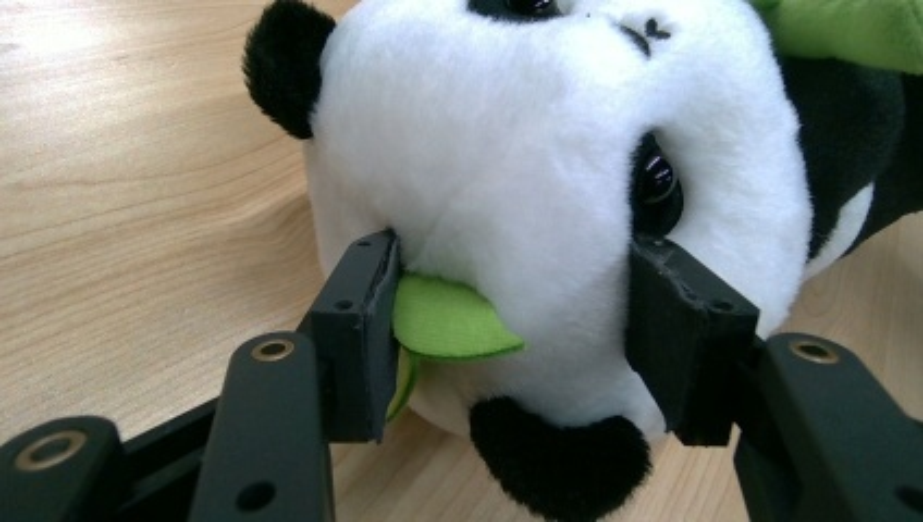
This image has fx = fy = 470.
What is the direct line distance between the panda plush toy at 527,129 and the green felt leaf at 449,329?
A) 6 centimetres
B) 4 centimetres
B)
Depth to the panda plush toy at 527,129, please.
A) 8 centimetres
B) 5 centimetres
A)
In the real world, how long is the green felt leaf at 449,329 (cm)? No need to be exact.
2 centimetres
